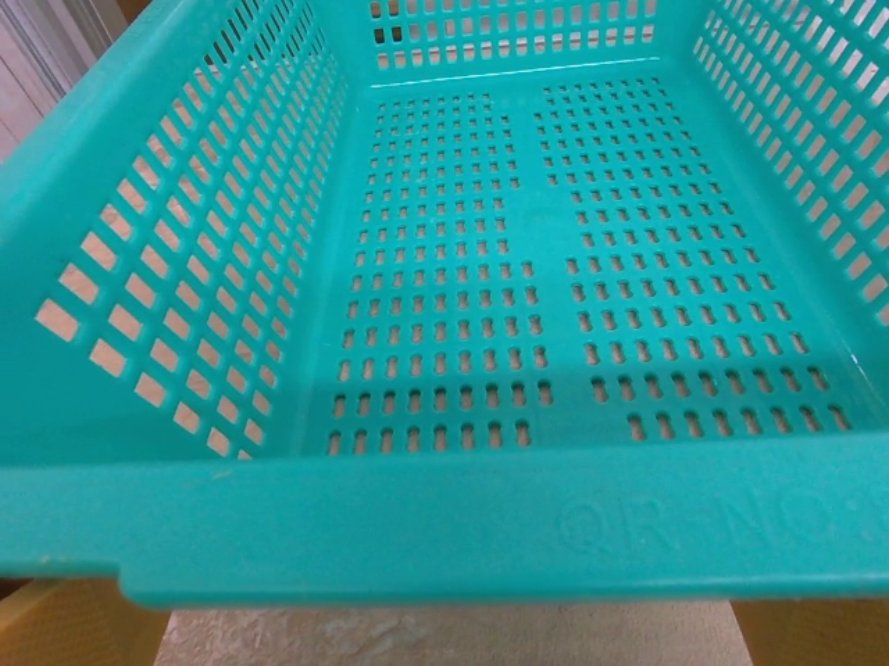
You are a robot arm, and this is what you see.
(1) Which way to the teal basket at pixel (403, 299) from the tool tip, left or right?
Solution: Left
(2) Along the gripper's pointing direction, how far is the fingertip plane from the teal basket? No need to be exact.
Solution: 14 cm
